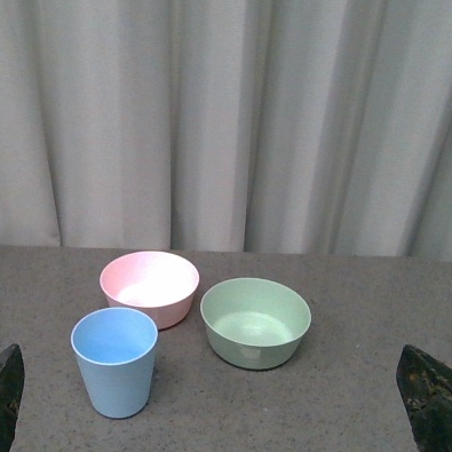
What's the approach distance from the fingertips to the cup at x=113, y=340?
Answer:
10.7 inches.
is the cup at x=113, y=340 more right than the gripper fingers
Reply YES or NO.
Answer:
NO.
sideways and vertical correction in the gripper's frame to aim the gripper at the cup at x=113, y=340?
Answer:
2.3 inches left and 9.1 inches down.
